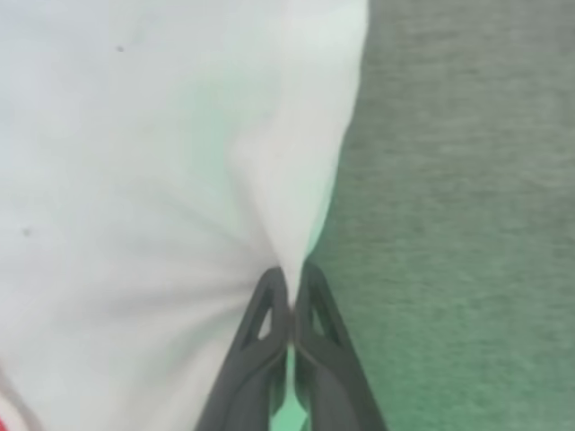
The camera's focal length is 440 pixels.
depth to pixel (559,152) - 13 cm
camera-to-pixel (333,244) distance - 13 cm
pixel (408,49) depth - 13 cm
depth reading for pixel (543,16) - 13 cm
